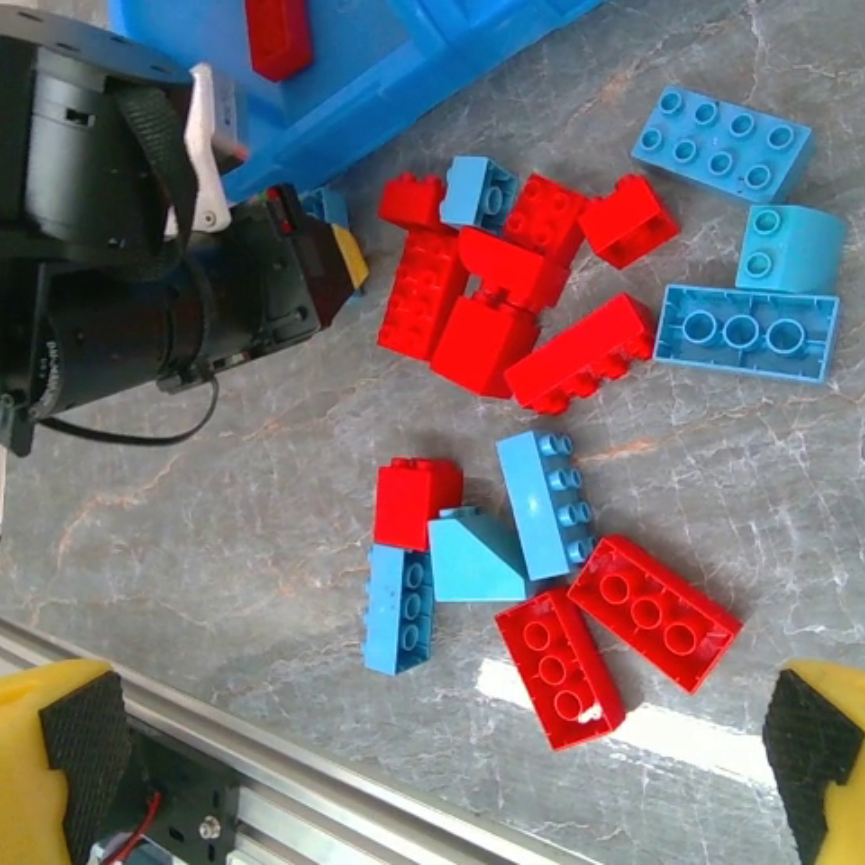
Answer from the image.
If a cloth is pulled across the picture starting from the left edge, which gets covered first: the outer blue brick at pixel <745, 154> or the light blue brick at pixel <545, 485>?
The light blue brick
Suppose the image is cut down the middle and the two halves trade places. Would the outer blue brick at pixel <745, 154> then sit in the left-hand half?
Yes
